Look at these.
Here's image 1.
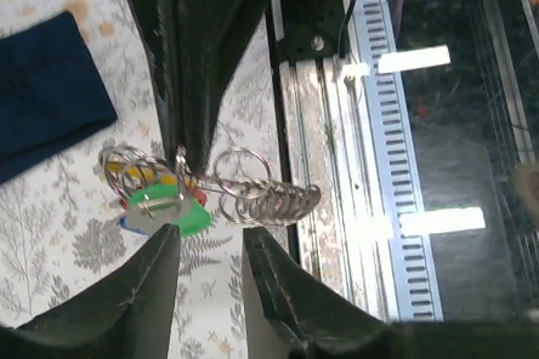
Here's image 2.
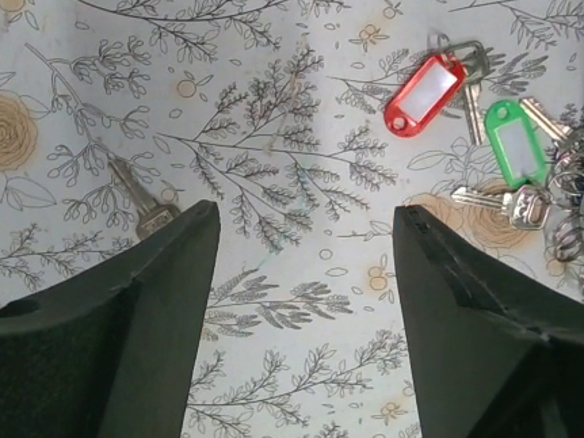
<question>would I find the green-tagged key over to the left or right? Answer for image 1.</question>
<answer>left</answer>
